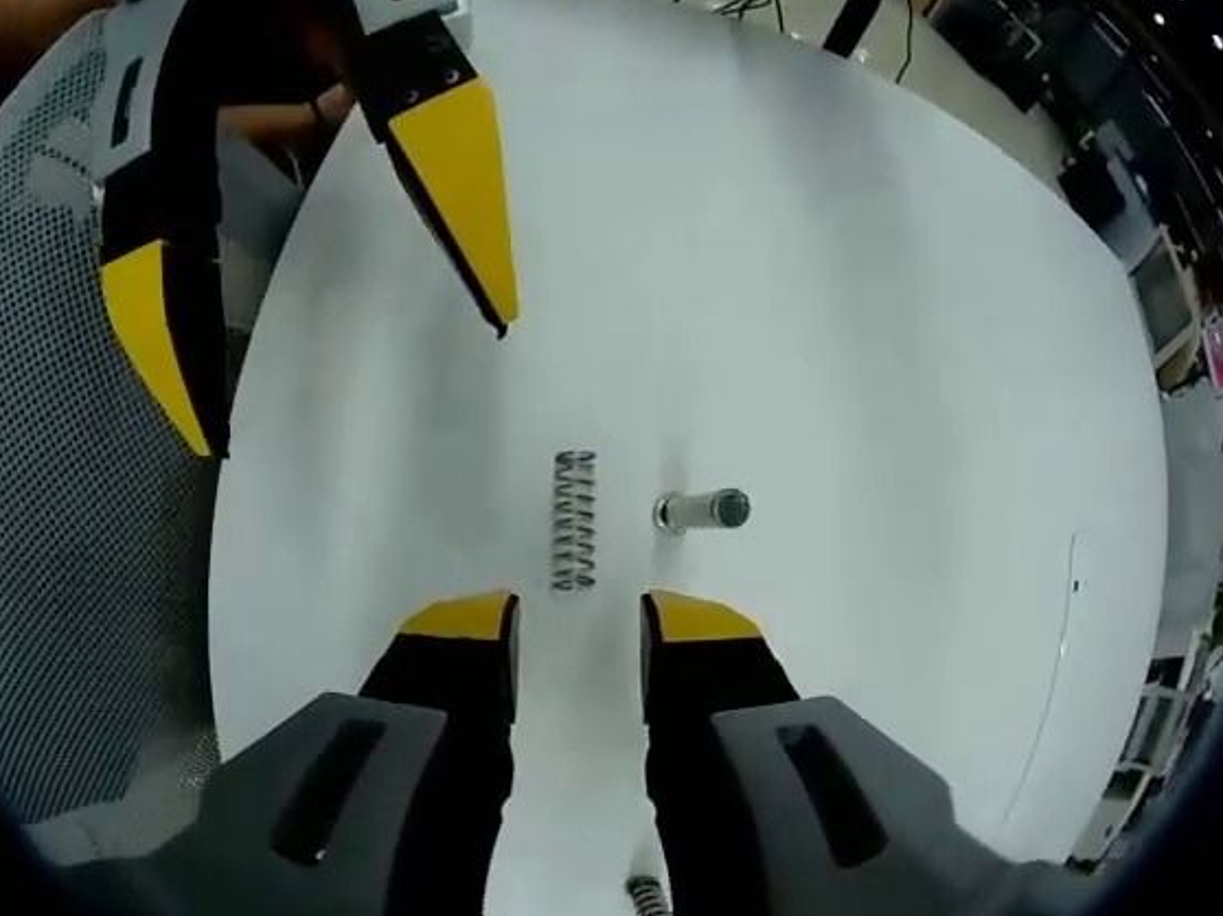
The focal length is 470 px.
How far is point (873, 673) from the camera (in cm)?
15.6
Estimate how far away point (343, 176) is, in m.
0.21
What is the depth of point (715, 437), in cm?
18.3
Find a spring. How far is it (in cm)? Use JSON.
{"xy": [573, 502], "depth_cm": 17.0}
